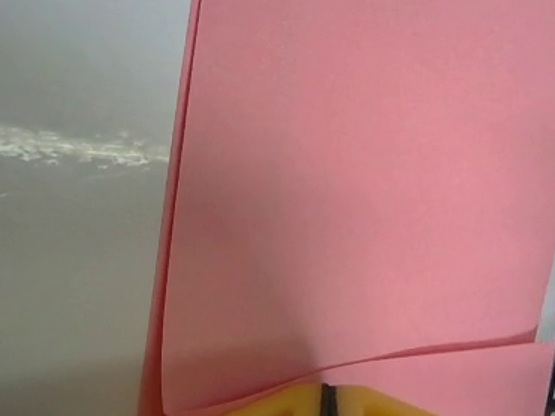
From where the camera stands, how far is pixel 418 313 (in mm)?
107

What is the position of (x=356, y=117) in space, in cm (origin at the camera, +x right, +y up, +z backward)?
(1.2, 1.4, -9.0)

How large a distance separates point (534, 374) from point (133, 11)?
0.408 feet

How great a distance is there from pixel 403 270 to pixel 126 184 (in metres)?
0.052

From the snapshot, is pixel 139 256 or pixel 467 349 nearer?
pixel 139 256

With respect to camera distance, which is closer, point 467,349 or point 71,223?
point 71,223

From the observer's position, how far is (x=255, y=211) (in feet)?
0.264

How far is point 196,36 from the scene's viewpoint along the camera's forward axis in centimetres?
7.3

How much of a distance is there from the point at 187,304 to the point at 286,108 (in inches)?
1.16

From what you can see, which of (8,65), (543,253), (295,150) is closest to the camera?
(8,65)

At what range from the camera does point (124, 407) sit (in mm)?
75

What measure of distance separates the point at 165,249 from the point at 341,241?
29 mm

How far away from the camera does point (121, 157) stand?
70 millimetres

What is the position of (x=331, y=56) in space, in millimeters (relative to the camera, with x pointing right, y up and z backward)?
(8, 22, -86)

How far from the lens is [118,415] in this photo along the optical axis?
0.075m

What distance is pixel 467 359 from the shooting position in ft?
0.391

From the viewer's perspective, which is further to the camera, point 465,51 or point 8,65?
point 465,51

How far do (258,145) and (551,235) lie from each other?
0.089m

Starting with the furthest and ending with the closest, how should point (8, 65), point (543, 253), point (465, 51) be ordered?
point (543, 253) > point (465, 51) > point (8, 65)

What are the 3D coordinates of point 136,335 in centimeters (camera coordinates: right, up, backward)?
(-1.7, -1.6, -7.4)

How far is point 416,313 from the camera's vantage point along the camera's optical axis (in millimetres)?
107

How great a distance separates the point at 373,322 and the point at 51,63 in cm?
6.4

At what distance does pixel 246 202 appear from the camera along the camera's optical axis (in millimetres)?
79
